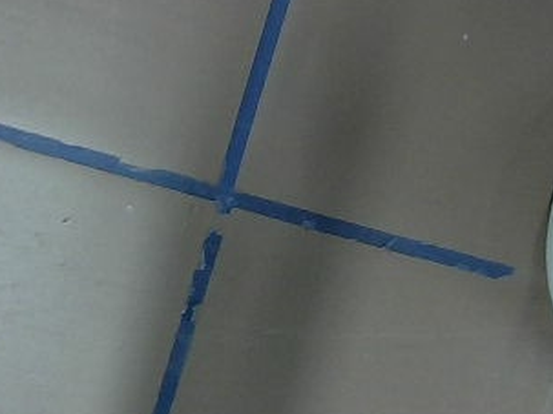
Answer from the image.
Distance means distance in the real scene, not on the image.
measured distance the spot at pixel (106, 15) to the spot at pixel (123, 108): 2.0 in.
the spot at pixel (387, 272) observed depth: 20.1 in.
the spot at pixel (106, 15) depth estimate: 18.1 in.
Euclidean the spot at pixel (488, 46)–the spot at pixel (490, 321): 6.6 in.
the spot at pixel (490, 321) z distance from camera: 20.7 in.
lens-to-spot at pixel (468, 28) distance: 19.2 in.
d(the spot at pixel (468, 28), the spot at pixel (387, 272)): 6.0 in.
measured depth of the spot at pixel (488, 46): 19.4 in.
